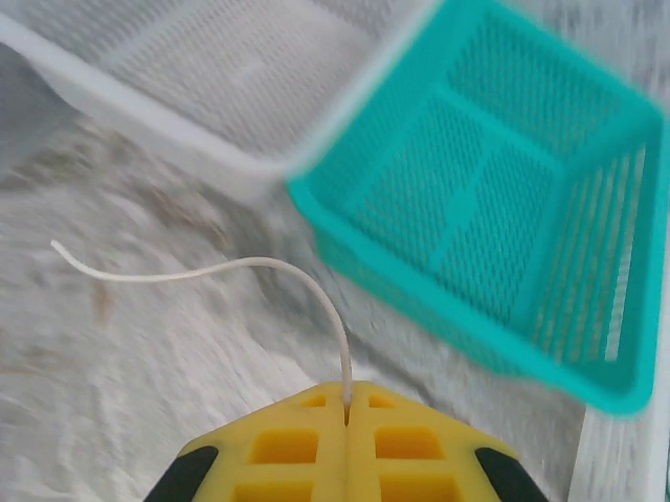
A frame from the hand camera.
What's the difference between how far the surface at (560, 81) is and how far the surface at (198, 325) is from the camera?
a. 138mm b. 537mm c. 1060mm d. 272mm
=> a
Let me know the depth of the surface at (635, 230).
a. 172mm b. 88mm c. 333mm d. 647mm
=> c
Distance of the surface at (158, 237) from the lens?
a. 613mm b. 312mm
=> b
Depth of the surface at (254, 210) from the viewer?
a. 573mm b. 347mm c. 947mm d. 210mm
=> b
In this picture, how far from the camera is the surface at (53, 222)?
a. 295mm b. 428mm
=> a
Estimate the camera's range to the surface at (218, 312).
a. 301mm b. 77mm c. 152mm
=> a
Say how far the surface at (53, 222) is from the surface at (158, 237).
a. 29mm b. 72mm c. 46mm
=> b
